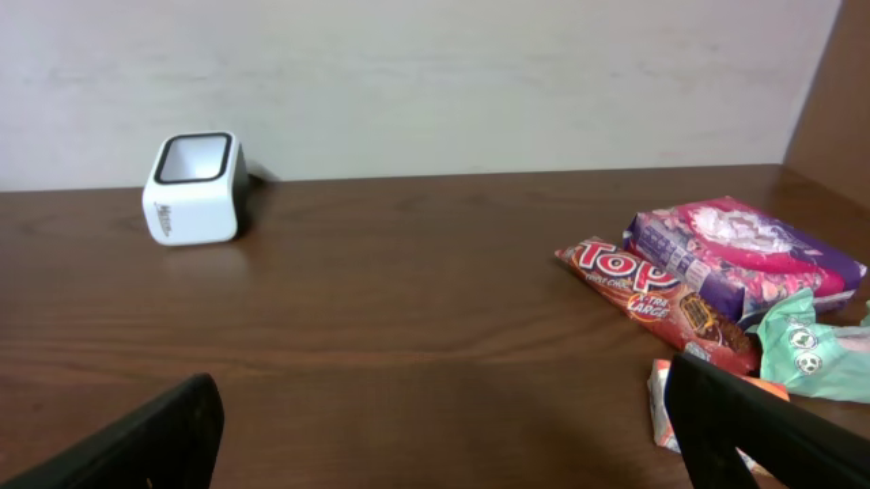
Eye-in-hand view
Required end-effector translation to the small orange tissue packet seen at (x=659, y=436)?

13.4 cm to the right, 13.9 cm down and 11.5 cm forward, gripper frame.

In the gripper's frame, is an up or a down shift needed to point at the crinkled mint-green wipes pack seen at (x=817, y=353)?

In the gripper's frame, pointing straight at the crinkled mint-green wipes pack seen at (x=817, y=353) requires the gripper to move down.

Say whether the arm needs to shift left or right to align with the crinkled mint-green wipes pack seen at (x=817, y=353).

Right, I think.

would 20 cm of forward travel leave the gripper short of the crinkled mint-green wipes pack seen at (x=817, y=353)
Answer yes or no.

No

